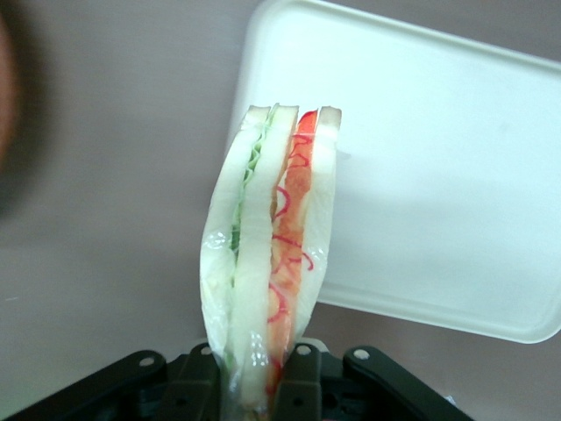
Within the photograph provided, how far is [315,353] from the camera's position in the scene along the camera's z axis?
114 mm

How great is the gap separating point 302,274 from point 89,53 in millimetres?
295

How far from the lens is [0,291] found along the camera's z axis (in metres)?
0.358

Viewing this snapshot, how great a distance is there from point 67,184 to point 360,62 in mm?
295

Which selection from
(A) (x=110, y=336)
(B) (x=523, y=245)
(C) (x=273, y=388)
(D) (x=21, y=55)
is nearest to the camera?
(C) (x=273, y=388)

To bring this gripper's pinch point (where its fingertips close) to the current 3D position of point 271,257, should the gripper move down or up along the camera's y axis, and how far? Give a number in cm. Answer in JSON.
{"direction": "up", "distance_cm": 3.8}

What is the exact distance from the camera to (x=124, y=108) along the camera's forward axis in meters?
0.305

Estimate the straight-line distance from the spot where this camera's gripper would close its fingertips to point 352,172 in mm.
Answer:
199

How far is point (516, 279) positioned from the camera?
0.354 m

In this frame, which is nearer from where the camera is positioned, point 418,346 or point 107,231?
point 107,231

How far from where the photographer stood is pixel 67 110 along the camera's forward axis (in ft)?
0.995

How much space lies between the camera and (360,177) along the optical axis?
0.323m

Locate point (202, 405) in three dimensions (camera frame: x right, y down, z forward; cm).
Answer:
(-2.0, 4.9, 8.6)

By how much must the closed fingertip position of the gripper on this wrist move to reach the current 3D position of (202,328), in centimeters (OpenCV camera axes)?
(-7.6, 7.2, 20.8)

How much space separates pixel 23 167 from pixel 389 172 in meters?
0.345

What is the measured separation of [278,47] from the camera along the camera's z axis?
0.952ft

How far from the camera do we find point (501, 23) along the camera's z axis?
28.7cm

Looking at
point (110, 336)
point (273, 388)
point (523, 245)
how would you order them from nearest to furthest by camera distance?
point (273, 388) < point (523, 245) < point (110, 336)

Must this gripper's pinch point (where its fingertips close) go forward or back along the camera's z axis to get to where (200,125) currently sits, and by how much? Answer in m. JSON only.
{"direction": "forward", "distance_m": 0.147}

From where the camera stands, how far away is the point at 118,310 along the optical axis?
36.5cm

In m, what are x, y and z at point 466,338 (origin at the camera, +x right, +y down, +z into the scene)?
(0.205, 0.137, 0.376)

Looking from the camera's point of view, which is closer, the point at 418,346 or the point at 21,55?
the point at 21,55

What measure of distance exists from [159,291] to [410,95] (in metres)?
0.314

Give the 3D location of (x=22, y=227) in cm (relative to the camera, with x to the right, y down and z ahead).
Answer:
(-26.0, 1.2, 33.7)

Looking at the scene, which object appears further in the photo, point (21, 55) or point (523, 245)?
point (523, 245)

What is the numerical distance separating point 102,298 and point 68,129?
0.576 ft

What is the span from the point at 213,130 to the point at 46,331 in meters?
0.291
